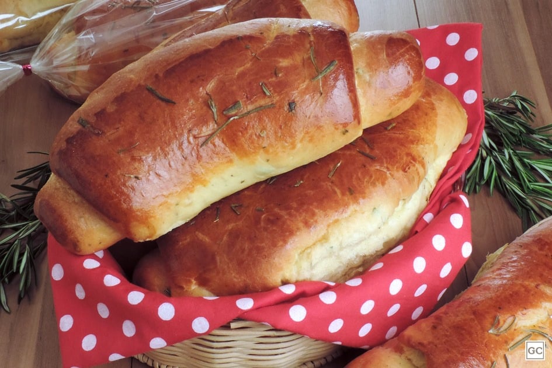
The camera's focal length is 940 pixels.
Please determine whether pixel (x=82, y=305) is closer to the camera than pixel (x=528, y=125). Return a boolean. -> True
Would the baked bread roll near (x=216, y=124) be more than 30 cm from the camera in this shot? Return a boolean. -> True
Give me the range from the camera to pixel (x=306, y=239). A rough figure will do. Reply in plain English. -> Roughly 55 cm.
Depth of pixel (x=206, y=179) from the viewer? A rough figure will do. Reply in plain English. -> About 54 cm from the camera.
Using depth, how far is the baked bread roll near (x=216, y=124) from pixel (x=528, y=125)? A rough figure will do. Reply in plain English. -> Straight line: 27 cm.
